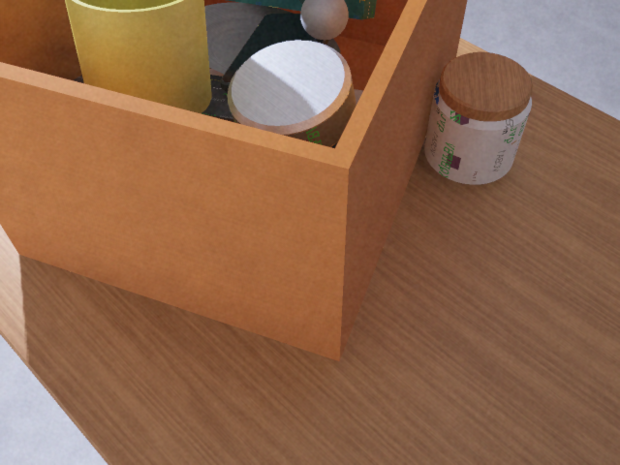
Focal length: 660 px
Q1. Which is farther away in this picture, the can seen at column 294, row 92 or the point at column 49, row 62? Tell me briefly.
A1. It's the point at column 49, row 62.

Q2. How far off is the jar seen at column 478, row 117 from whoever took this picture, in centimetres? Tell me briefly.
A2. Depth: 56.0 cm.

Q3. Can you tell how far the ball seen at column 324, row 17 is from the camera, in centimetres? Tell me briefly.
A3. I'd estimate 53.4 cm.

